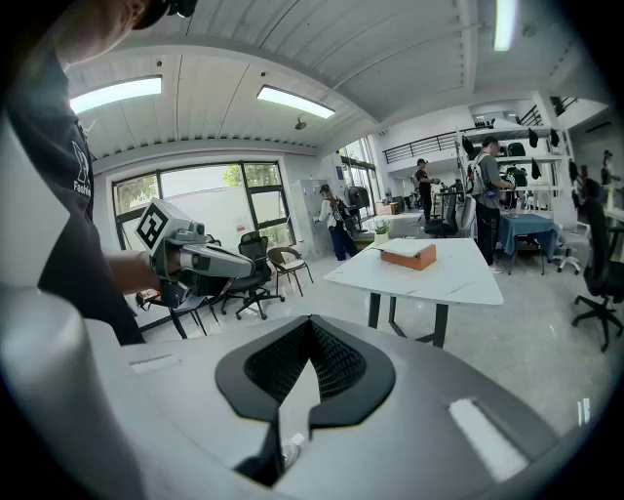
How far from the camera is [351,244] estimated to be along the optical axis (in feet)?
9.745

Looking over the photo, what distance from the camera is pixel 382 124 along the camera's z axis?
2413 mm

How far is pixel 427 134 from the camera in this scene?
4258 mm

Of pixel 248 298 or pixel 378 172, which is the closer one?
pixel 248 298

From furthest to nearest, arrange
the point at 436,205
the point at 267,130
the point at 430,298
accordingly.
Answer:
1. the point at 436,205
2. the point at 267,130
3. the point at 430,298

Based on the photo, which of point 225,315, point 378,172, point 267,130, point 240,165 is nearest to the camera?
point 225,315

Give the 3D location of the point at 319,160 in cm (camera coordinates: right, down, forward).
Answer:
(17.3, -248.8, 396.9)

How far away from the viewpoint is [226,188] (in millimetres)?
2709

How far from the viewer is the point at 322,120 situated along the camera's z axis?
248.2 centimetres

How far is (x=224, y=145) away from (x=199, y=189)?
0.995m

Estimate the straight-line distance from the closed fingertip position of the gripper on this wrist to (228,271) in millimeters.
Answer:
144

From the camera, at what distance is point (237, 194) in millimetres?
2860

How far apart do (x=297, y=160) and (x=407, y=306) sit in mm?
3815

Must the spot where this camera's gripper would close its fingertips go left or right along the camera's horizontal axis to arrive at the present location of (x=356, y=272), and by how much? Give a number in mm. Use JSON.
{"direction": "right", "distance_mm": 216}

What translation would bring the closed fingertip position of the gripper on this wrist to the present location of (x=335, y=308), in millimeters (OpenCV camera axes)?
(265, 663, 1502)

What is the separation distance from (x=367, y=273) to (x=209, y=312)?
2459 millimetres

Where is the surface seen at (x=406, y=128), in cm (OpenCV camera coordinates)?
(391.7, -495.7, 464.2)

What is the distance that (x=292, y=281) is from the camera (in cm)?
251.9

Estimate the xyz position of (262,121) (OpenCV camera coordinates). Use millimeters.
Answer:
(-903, -2215, 2100)

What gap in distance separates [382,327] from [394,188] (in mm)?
6180

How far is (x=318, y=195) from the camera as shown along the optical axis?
11.154ft

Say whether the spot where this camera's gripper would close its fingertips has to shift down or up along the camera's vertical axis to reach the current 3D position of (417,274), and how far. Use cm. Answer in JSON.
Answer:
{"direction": "down", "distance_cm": 6.6}

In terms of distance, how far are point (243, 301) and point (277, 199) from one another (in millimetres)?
2493

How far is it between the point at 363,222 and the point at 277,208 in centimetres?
288.7

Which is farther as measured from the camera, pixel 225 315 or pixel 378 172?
pixel 378 172

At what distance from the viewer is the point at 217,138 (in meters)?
2.124

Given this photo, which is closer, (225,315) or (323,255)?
(225,315)
